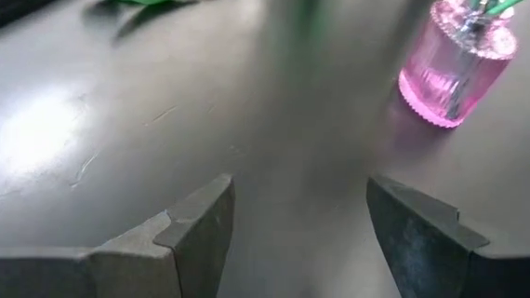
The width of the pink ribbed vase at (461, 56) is 56 mm.
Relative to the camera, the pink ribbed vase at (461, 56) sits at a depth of 184 mm.
